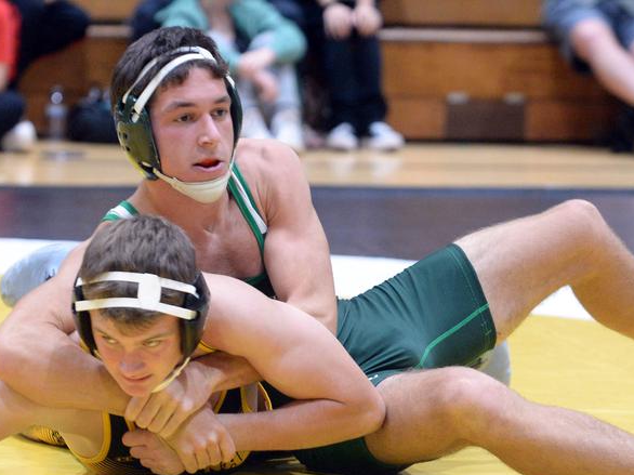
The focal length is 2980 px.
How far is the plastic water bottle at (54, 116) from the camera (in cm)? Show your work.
Edge pixels: (56, 86), (56, 140)
Actual size ≈ 33.2 cm
Size in pixels = 140 - 86 = 54 px
Depth = focal length * actual size / size in pixels = 2980 * 33.2 / 54 = 1832.1 cm
